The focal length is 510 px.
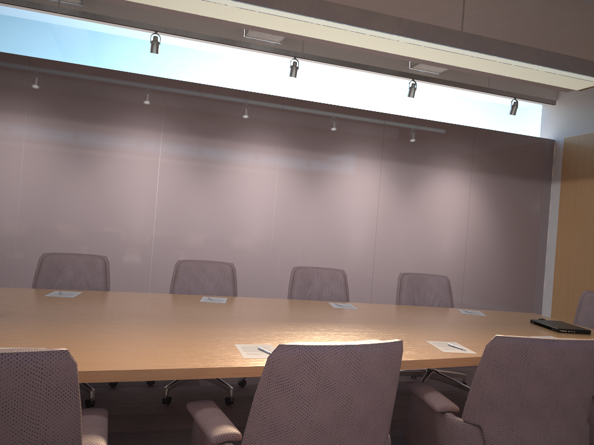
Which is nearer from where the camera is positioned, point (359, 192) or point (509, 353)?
point (509, 353)

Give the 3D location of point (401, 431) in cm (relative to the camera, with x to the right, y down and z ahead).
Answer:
(69, 137, 337)

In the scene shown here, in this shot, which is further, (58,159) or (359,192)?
(359,192)

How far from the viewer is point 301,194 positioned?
712cm

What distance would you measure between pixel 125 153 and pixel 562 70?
4933 mm

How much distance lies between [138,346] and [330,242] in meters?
5.30

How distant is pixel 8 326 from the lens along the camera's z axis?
2258mm

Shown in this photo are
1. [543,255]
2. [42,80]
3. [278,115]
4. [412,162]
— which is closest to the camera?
[42,80]

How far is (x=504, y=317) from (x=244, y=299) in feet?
6.16

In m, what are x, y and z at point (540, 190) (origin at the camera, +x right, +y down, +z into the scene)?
(3.97, -0.52, 8.38)

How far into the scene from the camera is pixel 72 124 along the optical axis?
6.21 meters

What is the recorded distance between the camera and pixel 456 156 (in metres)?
7.89

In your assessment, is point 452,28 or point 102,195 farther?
point 102,195

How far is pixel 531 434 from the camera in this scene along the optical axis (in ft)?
6.28

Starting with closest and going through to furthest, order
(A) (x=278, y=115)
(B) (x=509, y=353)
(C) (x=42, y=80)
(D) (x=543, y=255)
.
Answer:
1. (B) (x=509, y=353)
2. (C) (x=42, y=80)
3. (A) (x=278, y=115)
4. (D) (x=543, y=255)

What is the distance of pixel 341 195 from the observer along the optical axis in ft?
24.0

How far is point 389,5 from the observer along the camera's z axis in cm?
408

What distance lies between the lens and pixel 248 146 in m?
6.88

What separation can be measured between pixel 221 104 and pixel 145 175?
4.46 ft

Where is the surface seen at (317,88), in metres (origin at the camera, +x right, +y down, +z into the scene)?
(0.29, -1.95, 7.51)

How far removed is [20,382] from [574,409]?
6.18 feet

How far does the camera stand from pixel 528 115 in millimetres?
8692

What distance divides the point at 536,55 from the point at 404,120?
4351 millimetres
